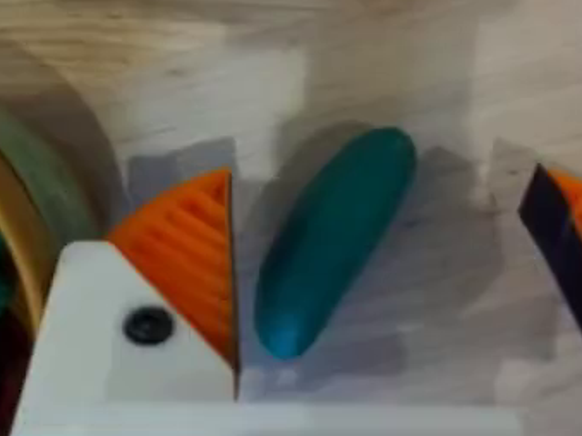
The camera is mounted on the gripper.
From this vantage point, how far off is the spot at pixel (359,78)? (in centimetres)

around 23.1 centimetres

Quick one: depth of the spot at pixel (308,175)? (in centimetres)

around 23.4 centimetres

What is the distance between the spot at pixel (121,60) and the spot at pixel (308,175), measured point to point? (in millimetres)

around 82 millimetres

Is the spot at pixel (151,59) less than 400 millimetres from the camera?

yes

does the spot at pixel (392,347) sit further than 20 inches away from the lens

no

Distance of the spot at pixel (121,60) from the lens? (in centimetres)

around 22.4 centimetres

